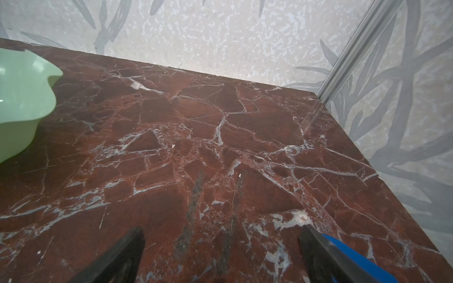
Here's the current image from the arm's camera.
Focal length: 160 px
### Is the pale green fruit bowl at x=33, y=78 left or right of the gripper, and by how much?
Left: 0.228 meters.

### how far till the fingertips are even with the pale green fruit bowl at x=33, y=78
0.151 meters.

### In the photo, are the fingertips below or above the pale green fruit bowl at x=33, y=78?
Below.

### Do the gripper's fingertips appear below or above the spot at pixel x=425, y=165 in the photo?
Below.

